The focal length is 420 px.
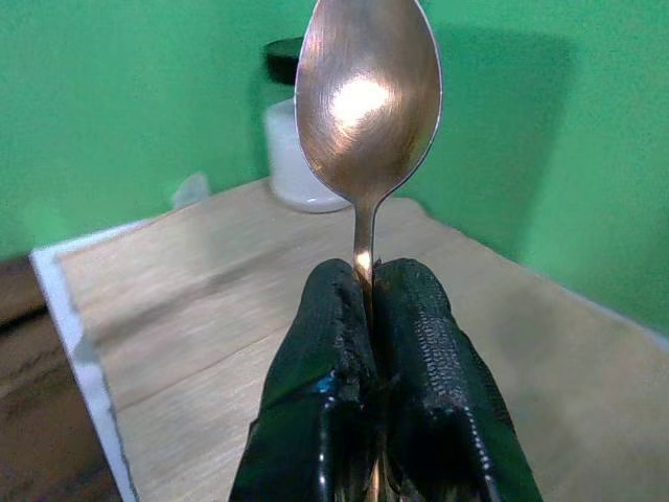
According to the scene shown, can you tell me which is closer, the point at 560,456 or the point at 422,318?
the point at 422,318

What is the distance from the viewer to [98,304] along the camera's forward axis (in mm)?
350

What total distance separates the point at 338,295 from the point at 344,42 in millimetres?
76

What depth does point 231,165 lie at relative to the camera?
18.37 inches

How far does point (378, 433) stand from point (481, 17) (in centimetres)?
32.6

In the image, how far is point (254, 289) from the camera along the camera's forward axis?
0.356m

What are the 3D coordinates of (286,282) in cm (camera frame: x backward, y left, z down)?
(-36.0, 4.2, 3.1)

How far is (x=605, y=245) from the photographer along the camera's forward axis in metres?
0.304

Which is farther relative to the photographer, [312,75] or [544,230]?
[544,230]

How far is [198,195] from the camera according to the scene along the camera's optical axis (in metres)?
0.462

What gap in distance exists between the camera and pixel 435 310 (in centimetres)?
7.2

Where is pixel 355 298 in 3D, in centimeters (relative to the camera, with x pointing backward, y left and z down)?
(-7.9, -0.4, 1.0)

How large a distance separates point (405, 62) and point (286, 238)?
0.308 m

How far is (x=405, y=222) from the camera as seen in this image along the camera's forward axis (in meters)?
0.422

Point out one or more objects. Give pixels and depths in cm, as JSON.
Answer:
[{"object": "spoon", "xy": [367, 94], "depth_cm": 11.5}]

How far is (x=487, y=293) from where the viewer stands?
340 millimetres

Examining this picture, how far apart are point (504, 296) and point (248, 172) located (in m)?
0.301

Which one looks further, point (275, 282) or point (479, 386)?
point (275, 282)
